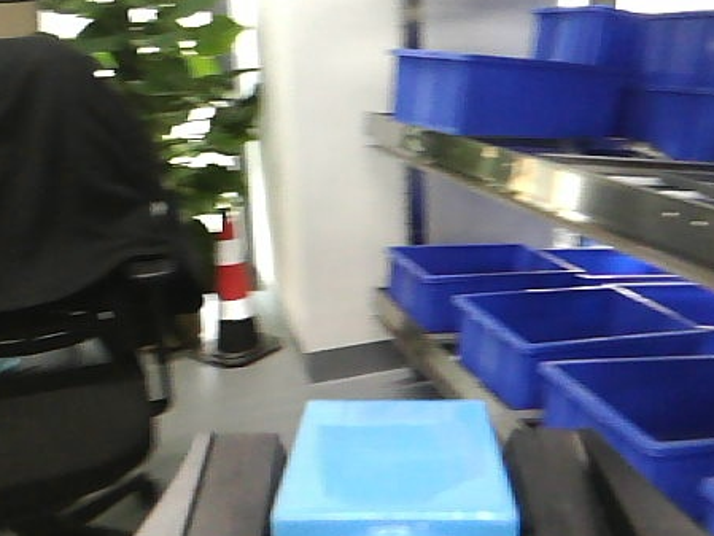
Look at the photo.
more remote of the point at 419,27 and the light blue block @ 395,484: point at 419,27
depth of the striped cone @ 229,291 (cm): 259
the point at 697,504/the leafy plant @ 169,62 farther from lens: leafy plant @ 169,62
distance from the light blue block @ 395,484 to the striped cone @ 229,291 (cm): 252
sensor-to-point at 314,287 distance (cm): 236
